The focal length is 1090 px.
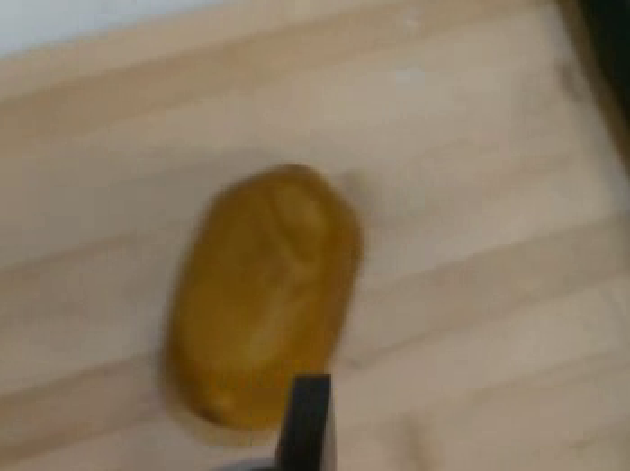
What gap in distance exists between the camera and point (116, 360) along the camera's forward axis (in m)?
0.40

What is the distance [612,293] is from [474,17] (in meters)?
0.13

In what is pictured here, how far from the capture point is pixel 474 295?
398 millimetres

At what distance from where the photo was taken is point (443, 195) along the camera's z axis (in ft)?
1.36

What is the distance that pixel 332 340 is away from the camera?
36.6 centimetres

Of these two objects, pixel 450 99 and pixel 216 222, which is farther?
pixel 450 99

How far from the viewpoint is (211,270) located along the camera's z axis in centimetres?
34.8

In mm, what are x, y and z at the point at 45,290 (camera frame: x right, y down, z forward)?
(-98, 20, 407)

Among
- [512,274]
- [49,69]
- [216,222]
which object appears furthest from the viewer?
[49,69]

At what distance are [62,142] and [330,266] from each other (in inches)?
5.33

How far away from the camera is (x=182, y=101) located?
17.12 inches

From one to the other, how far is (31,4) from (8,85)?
50 mm

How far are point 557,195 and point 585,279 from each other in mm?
35

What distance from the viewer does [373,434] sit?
38.1 cm

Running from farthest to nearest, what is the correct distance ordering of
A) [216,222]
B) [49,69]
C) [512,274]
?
[49,69]
[512,274]
[216,222]

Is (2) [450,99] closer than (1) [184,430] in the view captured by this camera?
No

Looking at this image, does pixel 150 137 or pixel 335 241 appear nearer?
pixel 335 241

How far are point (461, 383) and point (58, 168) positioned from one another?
0.17m

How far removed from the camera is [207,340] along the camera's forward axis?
1.117 feet

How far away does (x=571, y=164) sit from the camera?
0.42 metres

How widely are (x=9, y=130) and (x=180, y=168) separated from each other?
6.9 centimetres

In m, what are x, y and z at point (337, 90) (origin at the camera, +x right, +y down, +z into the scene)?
(0.009, -0.058, 0.434)

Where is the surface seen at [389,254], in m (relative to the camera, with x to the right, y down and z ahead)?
(0.028, 0.007, 0.406)
